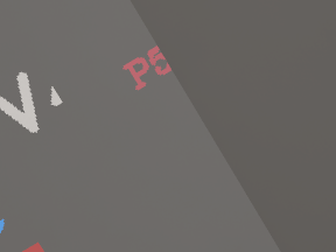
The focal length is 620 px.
- Quick one: depth of the surface at (118, 251)?
- 22.9 cm.
- From where this photo was taken, how far away is the surface at (250, 188)?
- 22.5 cm.
- Distance, the surface at (185, 79) to the surface at (253, 220)?
- 5.7 cm.
- Work out how far the surface at (276, 89) is from the camera's viewpoint.
- 21.9 cm.
- The surface at (202, 218) — depth?
- 22.7 cm.
- What's the distance from my viewpoint to the surface at (263, 20)?
- 21.5 cm.
